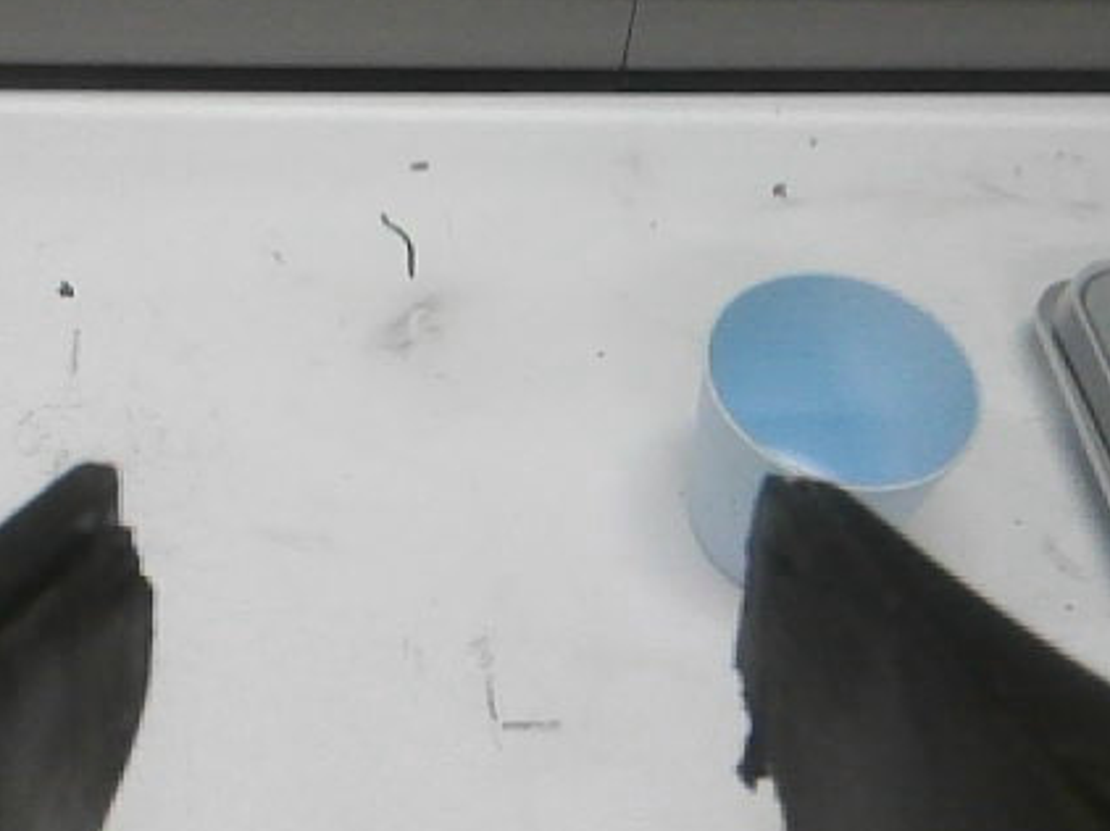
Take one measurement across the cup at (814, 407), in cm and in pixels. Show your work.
Physical span ≈ 8.0 cm
Endpoints: (696, 453), (961, 351)
Apparent span = √((961 - 696)² + (453 - 351)²) = 284 px
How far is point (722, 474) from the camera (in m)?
0.377
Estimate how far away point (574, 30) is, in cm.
54.3
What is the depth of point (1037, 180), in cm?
53.3
